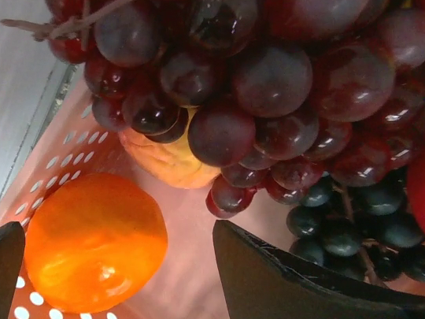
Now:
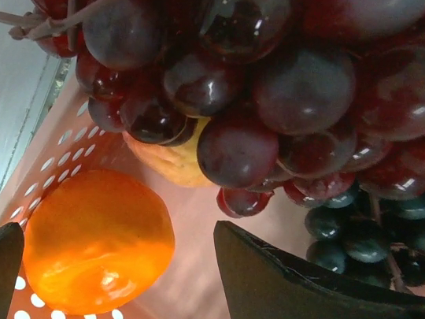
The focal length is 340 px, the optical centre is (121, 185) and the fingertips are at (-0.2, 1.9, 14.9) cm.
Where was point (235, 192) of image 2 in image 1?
[222, 188]
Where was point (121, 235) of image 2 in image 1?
[119, 227]
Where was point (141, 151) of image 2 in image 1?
[137, 152]
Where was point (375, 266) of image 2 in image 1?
[350, 260]
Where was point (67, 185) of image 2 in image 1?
[68, 184]
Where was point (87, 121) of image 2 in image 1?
[90, 124]
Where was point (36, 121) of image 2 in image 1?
[36, 136]
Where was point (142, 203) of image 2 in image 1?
[139, 200]
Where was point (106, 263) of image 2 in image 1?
[104, 254]
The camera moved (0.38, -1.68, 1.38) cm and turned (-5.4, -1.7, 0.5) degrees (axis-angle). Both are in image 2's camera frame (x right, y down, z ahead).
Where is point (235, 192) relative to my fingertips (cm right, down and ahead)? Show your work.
Match in image 1: (222, 188)
Lens distortion: small
Corrected for the turn = (222, 188) rotated by (5.4, 1.7, -0.5) degrees = (233, 155)
Parallax in y = 155 - 192 = -37 px
Pixels from centre = 155 - 185 = -30 px
Depth = (focal length * move down - pixels from centre * move ahead) / parallax = (340 * (-1.68) - (-30) * 1.38) / (-37) = (-571.2 - (-41.4)) / (-37) = -529.8 / (-37) = 14.3 cm
Right of the camera = (x - centre x) * depth / focal length = (235 - 121) * 14.3 / 340 = 4.8 cm
Down from the camera = (y - centre y) * depth / focal length = (192 - 185) * 14.3 / 340 = 0.3 cm
Offset = (right, down, depth) - fingertips = (4.8, 0.3, 14.3) - (-0.2, 1.9, 14.9) = (5.0, -1.6, -0.6) cm
Between the fingers? no
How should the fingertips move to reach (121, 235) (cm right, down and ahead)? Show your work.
Match in image 1: (119, 227)
Lens distortion: small
Corrected for the turn = (119, 227) rotated by (5.4, 1.7, -0.5) degrees = (129, 195)
Parallax in y = 195 - 235 = -40 px
Pixels from centre = 195 - 185 = 10 px
Depth = (focal length * move down - pixels from centre * move ahead) / parallax = (340 * (-1.68) - 10 * 1.38) / (-40) = (-571.2 - 13.8) / (-40) = -585 / (-40) = 14.6 cm
Right of the camera = (x - centre x) * depth / focal length = (121 - 121) * 14.6 / 340 = 0.0 cm
Down from the camera = (y - centre y) * depth / focal length = (235 - 185) * 14.6 / 340 = 2.1 cm
Offset = (right, down, depth) - fingertips = (0.0, 2.1, 14.6) - (-0.2, 1.9, 14.9) = (0.2, 0.2, -0.3) cm
Between the fingers? yes
